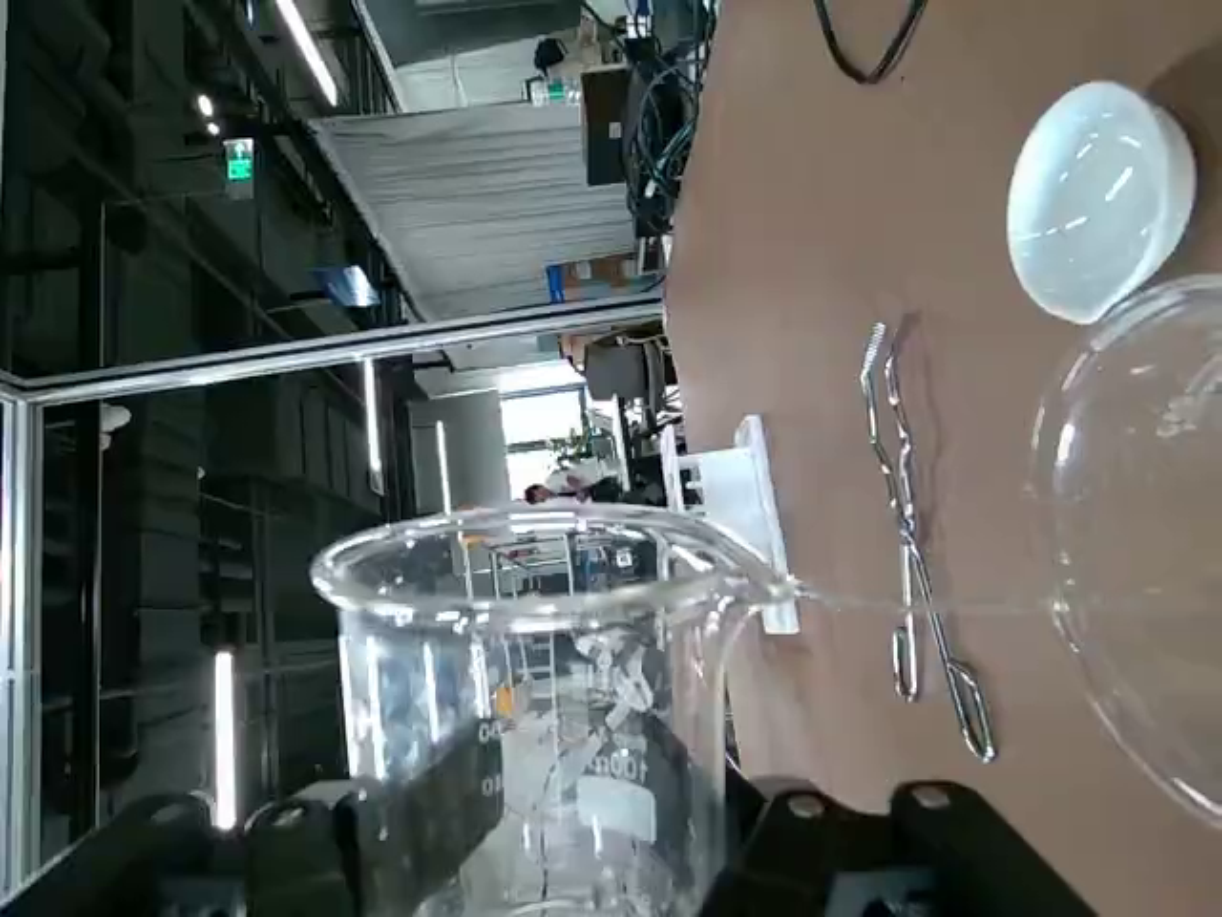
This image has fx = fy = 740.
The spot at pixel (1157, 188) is 20 mm above the tabletop.
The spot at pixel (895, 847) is 151 mm above the tabletop.
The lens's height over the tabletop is 183 mm.
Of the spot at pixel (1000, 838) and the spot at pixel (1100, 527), the spot at pixel (1100, 527) is lower.
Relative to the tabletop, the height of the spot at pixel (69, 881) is 250 mm.
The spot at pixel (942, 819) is 145 mm above the tabletop.
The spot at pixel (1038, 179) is 24 mm above the tabletop.
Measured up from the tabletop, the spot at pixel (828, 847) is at 160 mm.
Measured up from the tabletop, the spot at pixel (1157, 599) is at 0 mm.
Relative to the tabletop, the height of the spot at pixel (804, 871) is 164 mm.
